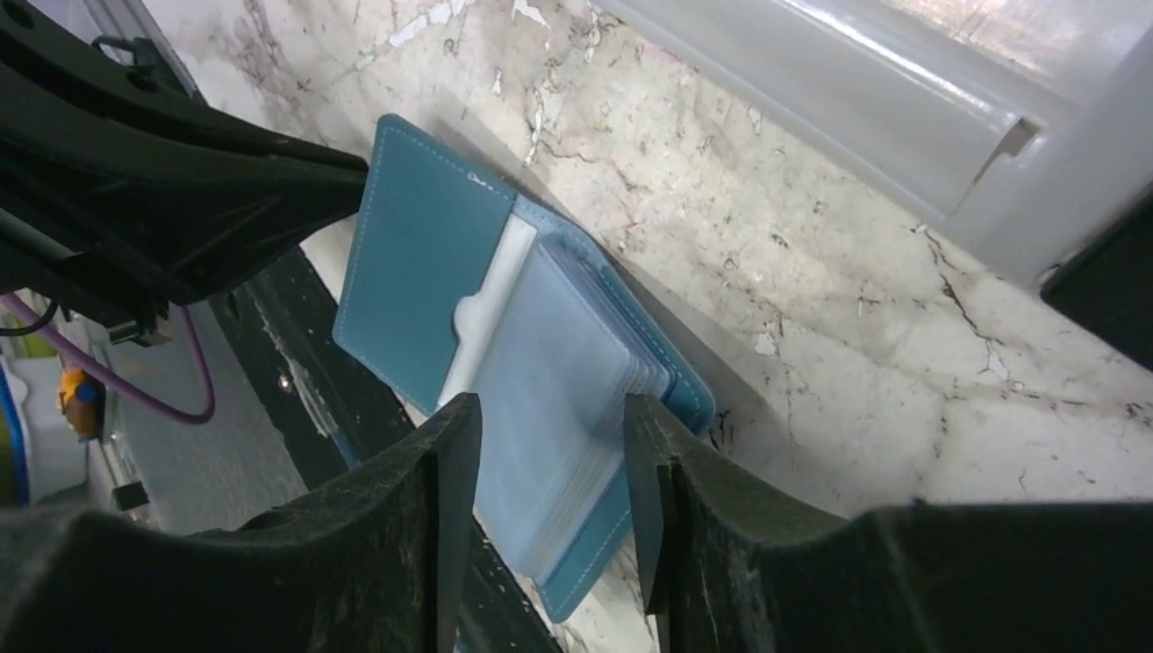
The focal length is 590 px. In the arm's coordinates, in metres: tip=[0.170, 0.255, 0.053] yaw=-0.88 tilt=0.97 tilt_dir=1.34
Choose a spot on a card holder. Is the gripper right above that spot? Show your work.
Card holder: at (490, 309)
Where the gripper would land: (596, 389)
Offset right in the image ≈ -0.052 m
Offset up in the image ≈ 0.017 m
Image right, in the arm's axes = (cos(yaw), sin(yaw)) = (cos(-0.88), sin(-0.88)) = (0.637, -0.771)
Image up, in the arm's axes = (-sin(yaw), cos(yaw)) = (0.771, 0.637)
Move = offset right · image right + offset up · image up = -0.052 · (0.637, -0.771) + 0.017 · (0.771, 0.637) = (-0.020, 0.051) m
Target = tip + move = (0.170, 0.255) + (-0.020, 0.051) = (0.150, 0.306) m
Length of the move = √((-0.020)² + 0.051²) = 0.055 m
Lined up (within 0.02 m)? 0.055 ≥ 0.02, so no
